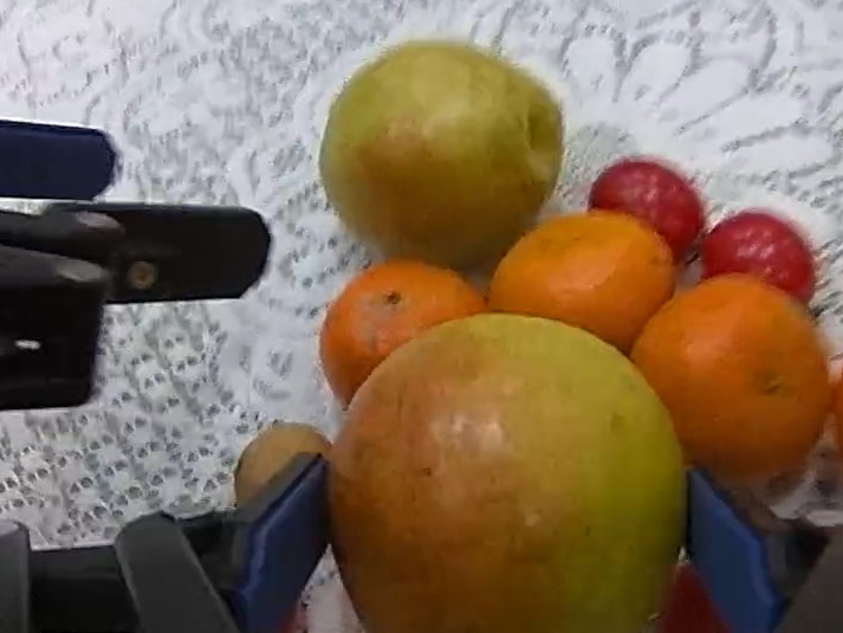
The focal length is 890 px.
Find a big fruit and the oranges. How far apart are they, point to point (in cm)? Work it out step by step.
Big fruit: at (506, 503), depth ~ 10.9 cm
Oranges: at (731, 379), depth ~ 18.1 cm
Difference across the image ~ 4.7 cm
Depth difference = 18.1 - 10.9 = 7.2 cm
Total distance = sqrt(difference across the image**2 + depth difference**2) = sqrt(4.7**2 + 7.2**2) = 8.6 cm
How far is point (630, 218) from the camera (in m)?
0.240
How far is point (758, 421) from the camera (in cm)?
18.0
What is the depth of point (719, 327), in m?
0.186
